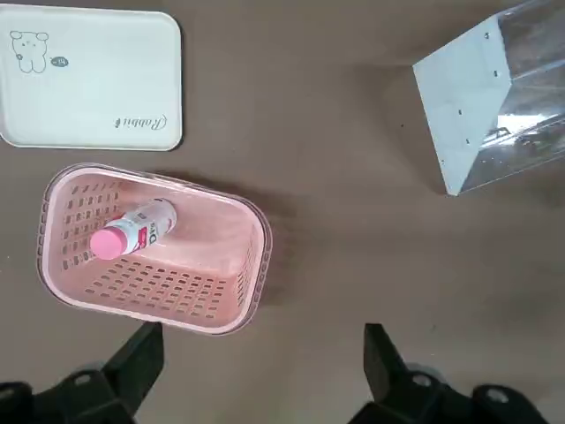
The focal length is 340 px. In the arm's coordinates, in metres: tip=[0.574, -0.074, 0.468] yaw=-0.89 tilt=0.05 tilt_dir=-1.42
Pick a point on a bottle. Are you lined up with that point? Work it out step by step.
Bottle: pixel (142, 225)
Where the gripper would land: (271, 205)
Offset right in the image ≈ -0.175 m
Offset up in the image ≈ -0.009 m
Image right, in the arm's axes = (cos(yaw), sin(yaw)) = (cos(-0.89), sin(-0.89)) = (0.629, -0.777)
Image up, in the arm's axes = (-sin(yaw), cos(yaw)) = (0.777, 0.629)
Move = offset right × image right + offset up × image up = -0.175 × (0.629, -0.777) + (-0.009) × (0.777, 0.629) = (-0.117, 0.130) m
New position = tip + move = (0.574, -0.074) + (-0.117, 0.130) = (0.457, 0.056) m
Distance to move = √((-0.117)² + 0.130²) = 0.175 m
Lined up (within 0.02 m)? 0.175 ≥ 0.02, so no
